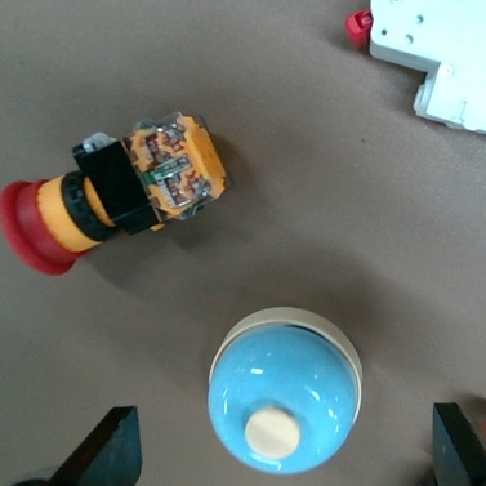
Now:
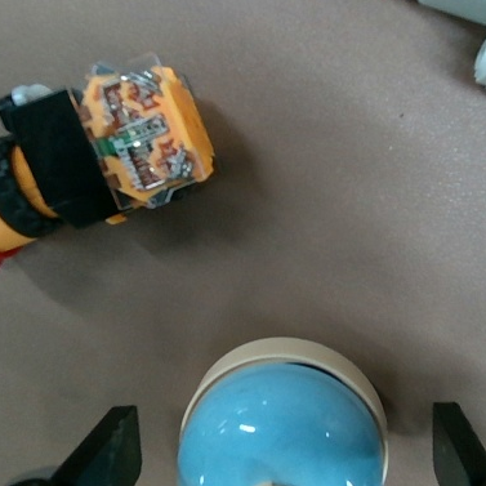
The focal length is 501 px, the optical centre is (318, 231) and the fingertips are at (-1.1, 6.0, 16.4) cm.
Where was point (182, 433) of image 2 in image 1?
[211, 375]
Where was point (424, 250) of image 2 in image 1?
[384, 238]
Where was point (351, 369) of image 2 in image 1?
[332, 328]
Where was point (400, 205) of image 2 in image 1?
[364, 207]
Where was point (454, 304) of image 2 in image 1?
[408, 277]
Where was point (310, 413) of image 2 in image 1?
[300, 360]
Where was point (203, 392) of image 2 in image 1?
[226, 346]
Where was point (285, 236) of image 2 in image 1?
[280, 231]
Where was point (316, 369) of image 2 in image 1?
[305, 329]
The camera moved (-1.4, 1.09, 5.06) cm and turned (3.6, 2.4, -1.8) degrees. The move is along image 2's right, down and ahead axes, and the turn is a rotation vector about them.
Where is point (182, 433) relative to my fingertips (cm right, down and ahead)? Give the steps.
Same point in image 1: (211, 375)
Lens distortion: small, but there's too little parallax to triangulate reliably
Depth: about 14.5 cm
Right of the camera = (x - centre x) * depth / focal length = (182 - 318) * 14.5 / 501 = -3.9 cm
Down from the camera = (y - centre y) * depth / focal length = (433 - 231) * 14.5 / 501 = 5.8 cm
Offset = (right, down, depth) - fingertips = (-3.9, 5.8, 14.5) - (-1.1, 6.0, 16.4) = (-2.8, -0.2, -1.9) cm
Between the fingers? maybe
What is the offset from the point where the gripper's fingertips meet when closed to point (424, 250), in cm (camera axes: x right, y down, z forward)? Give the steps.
Same point in image 1: (384, 238)
Lens distortion: small
Corrected for the turn = (384, 238) rotated by (-3.6, -2.4, 1.8) degrees = (362, 271)
Shift in x = 362 - 424 = -62 px
Pixels from centre = 362 - 318 = 44 px
Depth = (focal length * move right - pixels from centre * move ahead) / shift = (501 * (-1.4) - 44 * 5.06) / (-62) = (-701.4 - 222.64) / (-62) = -924.04 / (-62) = 14.9 cm
Right of the camera = (x - centre x) * depth / focal length = (424 - 318) * 14.9 / 501 = 3.2 cm
Down from the camera = (y - centre y) * depth / focal length = (250 - 231) * 14.9 / 501 = 0.6 cm
Offset = (right, down, depth) - fingertips = (3.2, 0.6, 14.9) - (-1.1, 6.0, 16.4) = (4.3, -5.4, -1.5) cm
Between the fingers? no
